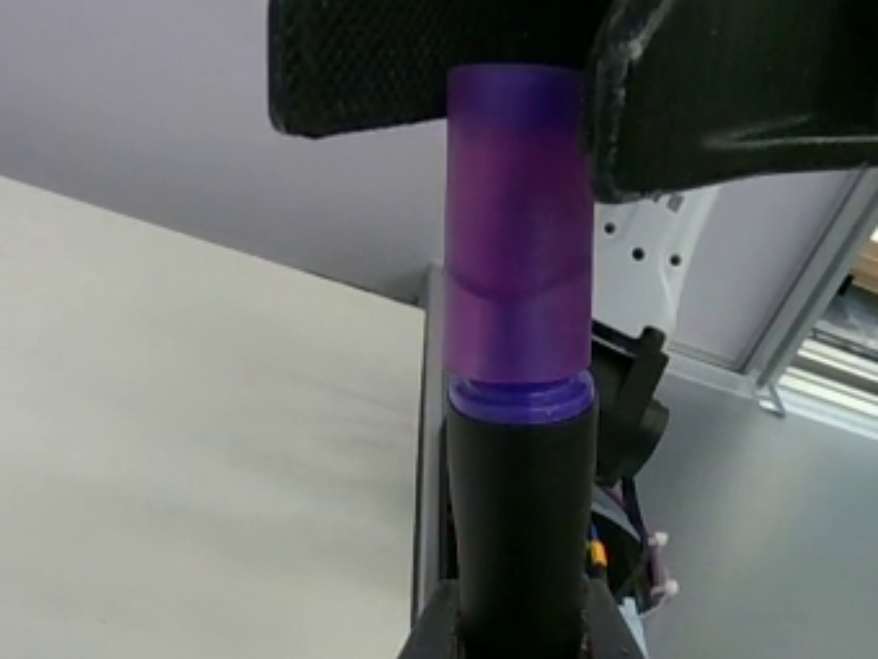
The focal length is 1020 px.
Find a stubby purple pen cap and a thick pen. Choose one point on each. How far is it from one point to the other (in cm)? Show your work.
Stubby purple pen cap: at (520, 228), depth ≈ 9.9 cm
Thick pen: at (520, 551), depth ≈ 10.9 cm
Difference in the image plane ≈ 3.2 cm
Depth difference = 10.9 - 9.9 = 1.0 cm
Straight-line distance = sqrt(difference in the image plane^2 + depth difference^2) = sqrt(3.2^2 + 1.0^2) = 3.4 cm
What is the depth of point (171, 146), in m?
0.74
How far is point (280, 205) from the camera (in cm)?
77.2
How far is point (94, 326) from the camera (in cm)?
58.4
